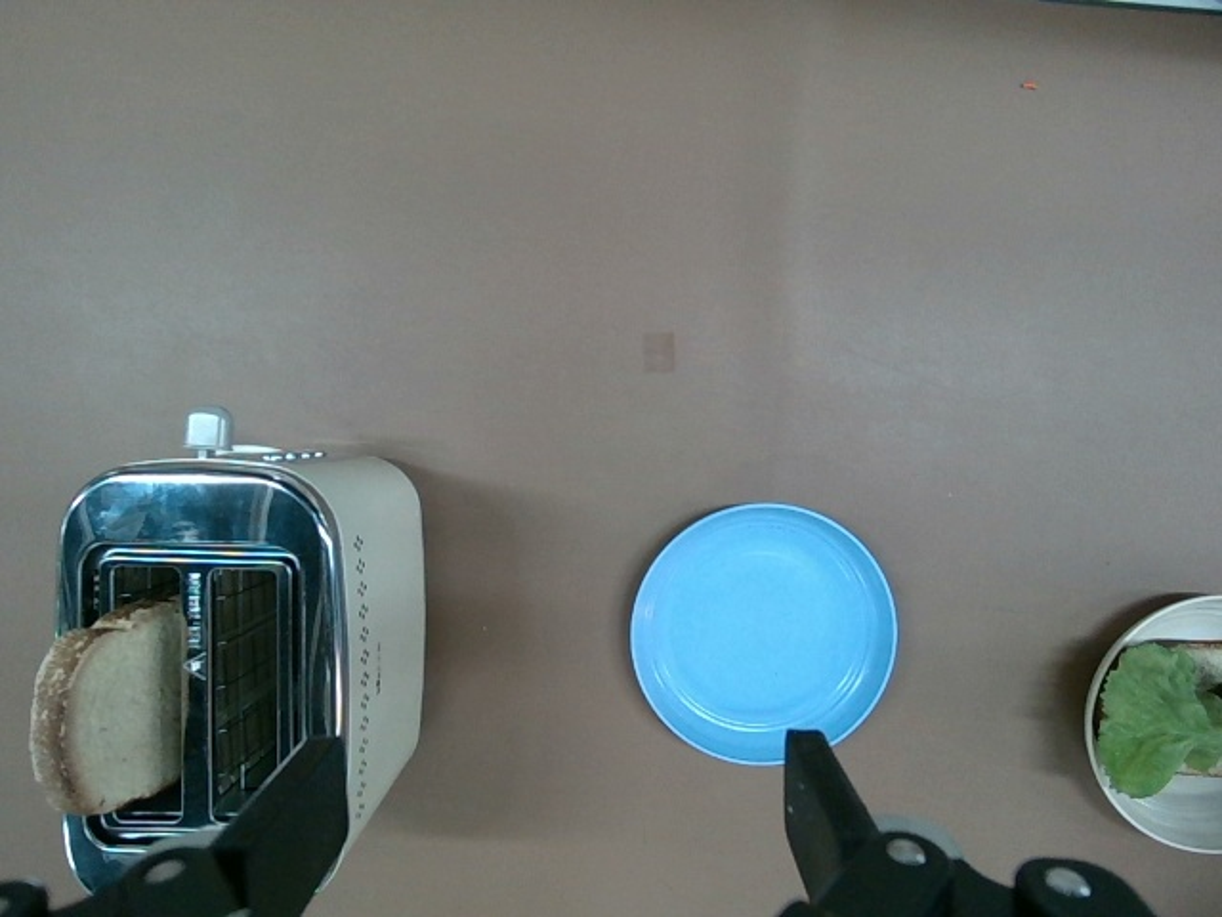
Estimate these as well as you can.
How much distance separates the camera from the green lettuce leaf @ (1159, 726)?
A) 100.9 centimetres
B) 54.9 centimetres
B
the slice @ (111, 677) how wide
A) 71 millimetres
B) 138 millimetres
A
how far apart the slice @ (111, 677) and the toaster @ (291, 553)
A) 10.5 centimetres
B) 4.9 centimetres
A
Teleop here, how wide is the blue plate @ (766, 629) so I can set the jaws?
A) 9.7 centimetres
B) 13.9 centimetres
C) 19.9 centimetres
C
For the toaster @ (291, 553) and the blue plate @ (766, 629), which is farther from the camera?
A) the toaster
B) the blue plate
B
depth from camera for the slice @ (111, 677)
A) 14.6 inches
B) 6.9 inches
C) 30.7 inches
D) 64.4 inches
A
